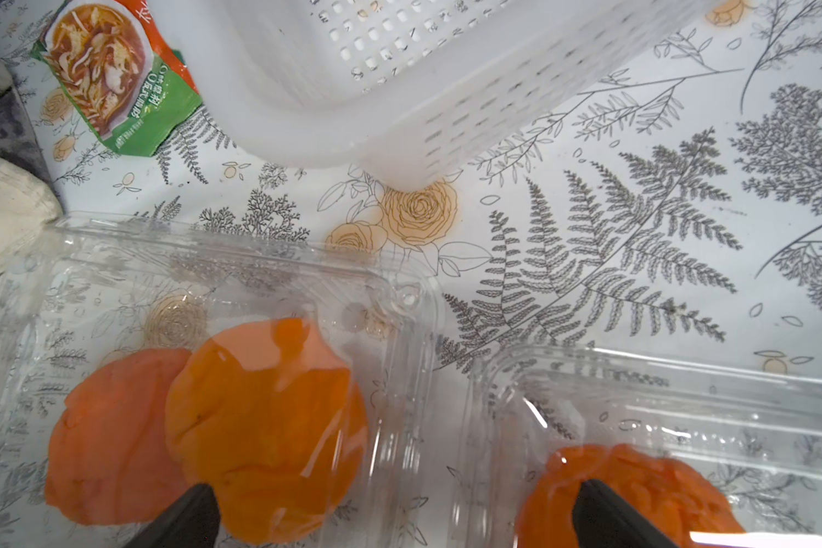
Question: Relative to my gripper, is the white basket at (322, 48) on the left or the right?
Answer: left

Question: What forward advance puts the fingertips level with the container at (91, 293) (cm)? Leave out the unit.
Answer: 13.3

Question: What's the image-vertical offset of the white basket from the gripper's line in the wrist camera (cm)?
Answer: 10.7 up

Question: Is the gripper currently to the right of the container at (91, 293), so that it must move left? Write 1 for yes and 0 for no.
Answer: 1

